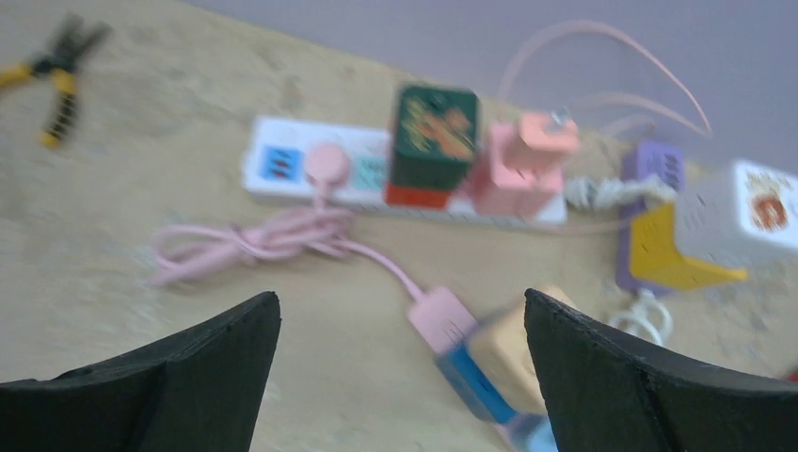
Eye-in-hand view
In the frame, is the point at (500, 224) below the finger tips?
No.
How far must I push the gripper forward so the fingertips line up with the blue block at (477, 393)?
Around 25 mm forward.
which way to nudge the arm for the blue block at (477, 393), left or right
I'm going with right.
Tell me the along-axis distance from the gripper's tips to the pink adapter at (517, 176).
That'd be 174 mm.
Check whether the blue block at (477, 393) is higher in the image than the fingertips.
No.
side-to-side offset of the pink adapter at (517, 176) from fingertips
Best guess: 91 mm right.
